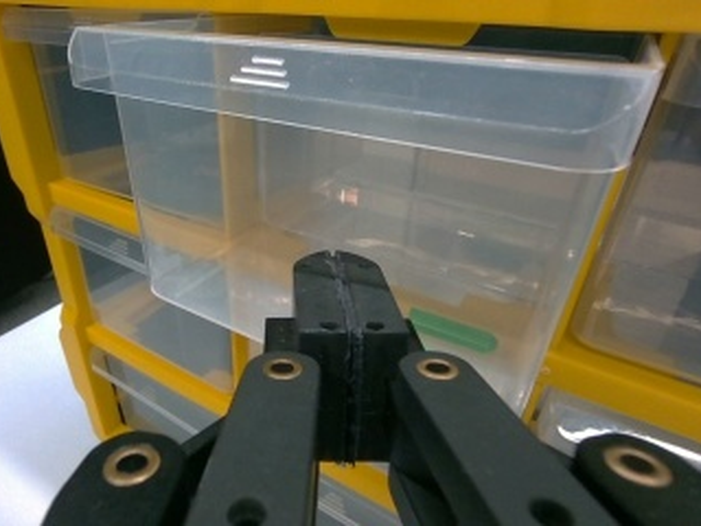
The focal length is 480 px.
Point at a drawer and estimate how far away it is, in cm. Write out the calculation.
Position in the image: (189, 340)
Opposite edges: (53, 215), (226, 388)
Apparent span = √((226 − 53)² + (388 − 215)²) = 245 px
Physical span ≈ 12.9 cm
Distance from the camera = focal length × physical span / apparent span = 480 × 12.9 / 245 = 25.3 cm
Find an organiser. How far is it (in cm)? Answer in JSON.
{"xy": [667, 314], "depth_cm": 12.2}
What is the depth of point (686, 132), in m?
0.10
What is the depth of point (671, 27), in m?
0.09
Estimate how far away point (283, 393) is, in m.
0.07
